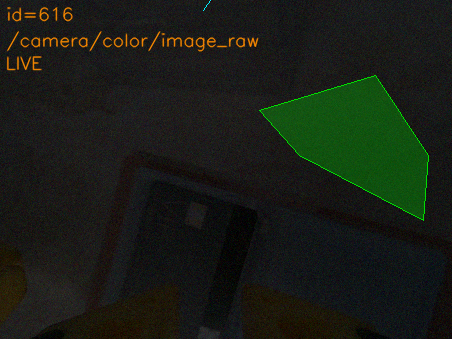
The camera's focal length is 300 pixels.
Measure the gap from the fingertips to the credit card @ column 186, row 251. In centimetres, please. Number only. 4.8
